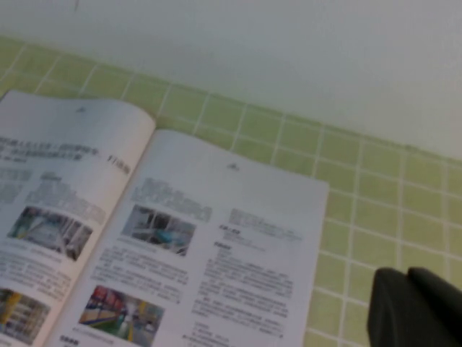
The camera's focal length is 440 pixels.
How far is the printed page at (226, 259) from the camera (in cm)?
41.9
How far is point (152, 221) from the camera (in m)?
0.429
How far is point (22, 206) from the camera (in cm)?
40.3
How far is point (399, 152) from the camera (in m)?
0.516
